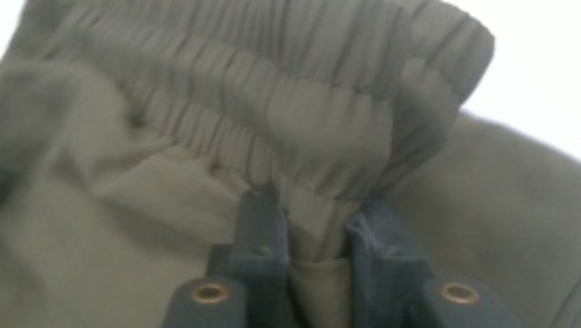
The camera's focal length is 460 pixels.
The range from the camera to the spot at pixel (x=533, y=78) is 20.3 cm.
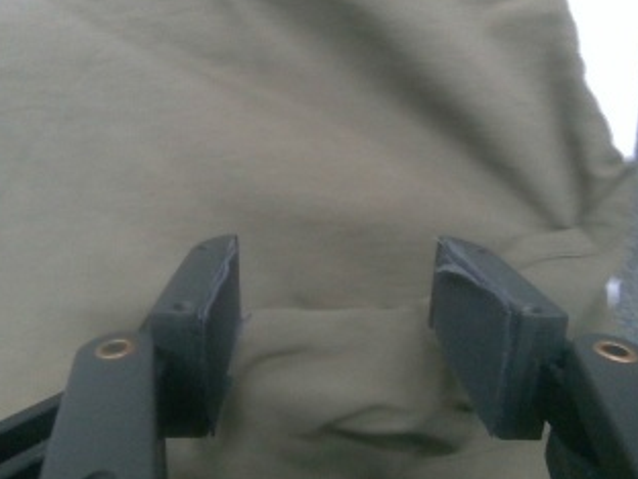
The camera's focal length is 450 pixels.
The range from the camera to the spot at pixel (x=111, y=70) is 17.0 cm.
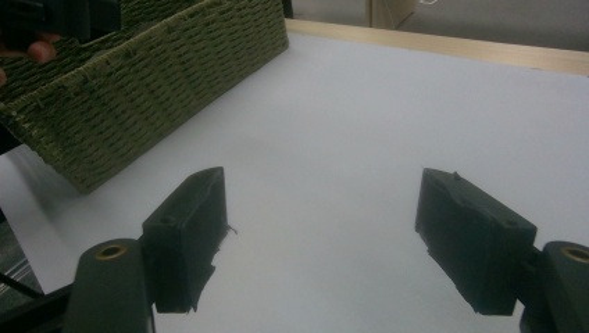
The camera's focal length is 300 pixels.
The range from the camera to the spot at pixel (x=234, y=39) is 42.5 cm.
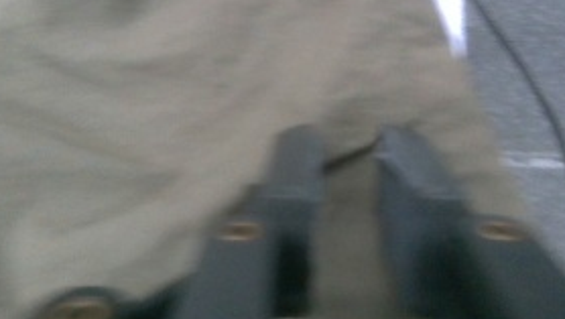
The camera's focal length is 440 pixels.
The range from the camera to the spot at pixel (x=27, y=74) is 12.8 cm.
